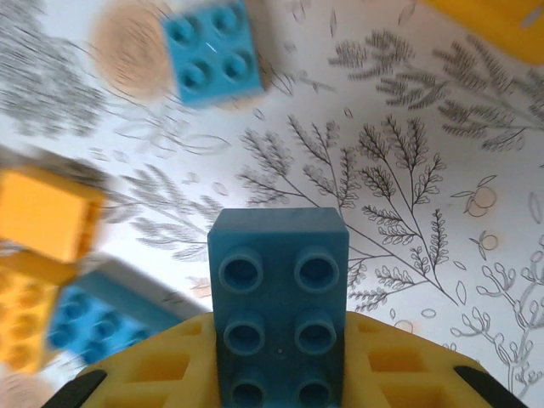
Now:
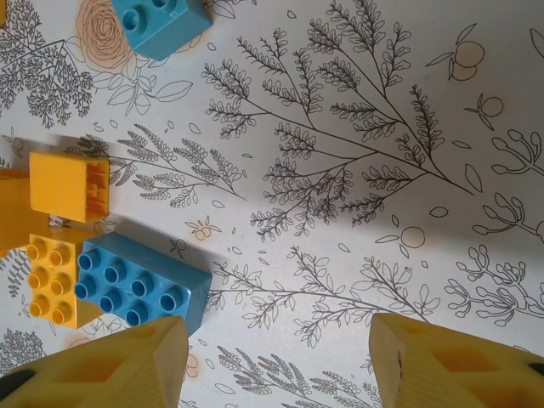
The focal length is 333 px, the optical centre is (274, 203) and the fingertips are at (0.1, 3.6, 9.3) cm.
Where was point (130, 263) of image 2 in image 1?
[123, 316]
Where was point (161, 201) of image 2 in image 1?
[162, 251]
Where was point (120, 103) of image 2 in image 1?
[134, 137]
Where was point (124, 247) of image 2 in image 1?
[115, 296]
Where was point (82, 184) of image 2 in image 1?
[75, 222]
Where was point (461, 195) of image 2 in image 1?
[448, 303]
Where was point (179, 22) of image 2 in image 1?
[242, 93]
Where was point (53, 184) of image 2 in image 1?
[32, 214]
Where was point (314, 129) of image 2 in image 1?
[343, 222]
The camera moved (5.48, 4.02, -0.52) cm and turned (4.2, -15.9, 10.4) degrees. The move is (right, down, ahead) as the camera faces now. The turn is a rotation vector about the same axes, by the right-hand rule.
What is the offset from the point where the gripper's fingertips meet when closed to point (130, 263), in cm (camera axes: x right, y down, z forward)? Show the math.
In image 1: (123, 316)
Lens distortion: small
With the camera's turn undone = (123, 316) rotated by (-4.2, 15.9, -10.4) degrees = (244, 351)
Shift in x = 244 − 130 = 114 px
Pixels from centre = 244 − 274 = -30 px
Depth = (focal length × move right − pixels from centre × move ahead) / shift = (333 × 5.48 − (-30) × (-0.52)) / 114 = (1824.84 − 15.6) / 114 = 1809.24 / 114 = 15.9 cm
Right of the camera = (x − centre x) × depth / focal length = (130 − 274) × 15.9 / 333 = -6.9 cm
Down from the camera = (y − centre y) × depth / focal length = (263 − 203) × 15.9 / 333 = 2.9 cm
Offset = (right, down, depth) − fingertips = (-6.9, 2.9, 15.9) − (0.1, 3.6, 9.3) = (-7.0, -0.7, 6.6) cm
Between the fingers? no
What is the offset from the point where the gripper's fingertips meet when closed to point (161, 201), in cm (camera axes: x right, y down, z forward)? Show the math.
In image 1: (162, 251)
Lens distortion: small
With the camera's turn undone = (162, 251) rotated by (-4.2, 15.9, -10.4) degrees = (269, 284)
Shift in x = 269 − 161 = 108 px
Pixels from centre = 269 − 274 = -5 px
Depth = (focal length × move right − pixels from centre × move ahead) / shift = (333 × 5.48 − (-5) × (-0.52)) / 108 = (1824.84 − 2.6) / 108 = 1822.24 / 108 = 16.9 cm
Right of the camera = (x − centre x) × depth / focal length = (161 − 274) × 16.9 / 333 = -5.7 cm
Down from the camera = (y − centre y) × depth / focal length = (201 − 203) × 16.9 / 333 = -0.1 cm
Offset = (right, down, depth) − fingertips = (-5.7, -0.1, 16.9) − (0.1, 3.6, 9.3) = (-5.8, -3.7, 7.6) cm
Between the fingers? no
